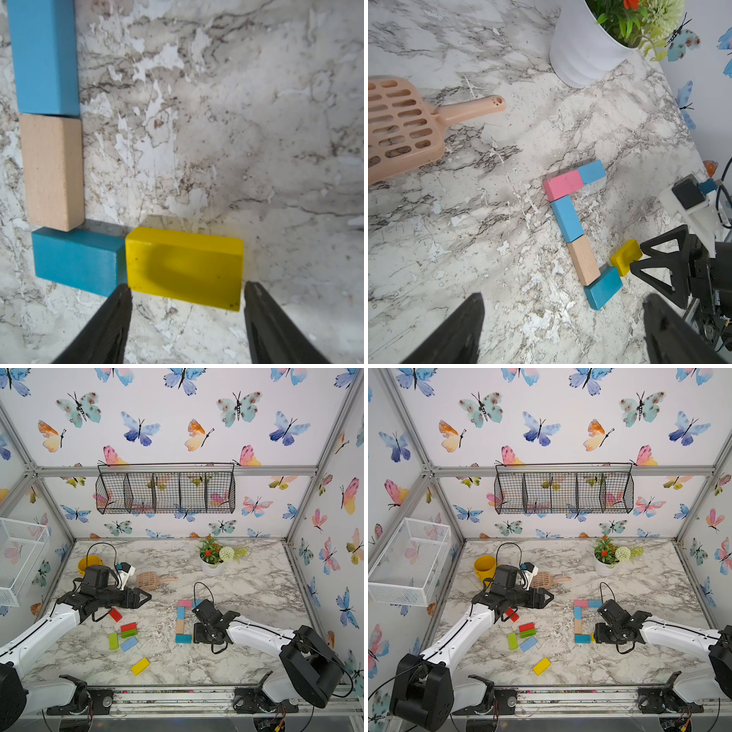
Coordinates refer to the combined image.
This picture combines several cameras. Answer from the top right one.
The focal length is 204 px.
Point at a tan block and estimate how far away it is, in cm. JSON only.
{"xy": [583, 260], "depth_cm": 28.6}
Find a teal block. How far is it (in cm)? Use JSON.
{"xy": [604, 288], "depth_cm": 29.2}
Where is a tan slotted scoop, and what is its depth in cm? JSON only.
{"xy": [369, 126], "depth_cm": 18.9}
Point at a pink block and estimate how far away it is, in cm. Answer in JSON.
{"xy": [563, 187], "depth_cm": 29.8}
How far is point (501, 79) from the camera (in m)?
0.305
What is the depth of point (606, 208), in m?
0.355
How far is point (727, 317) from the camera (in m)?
0.429
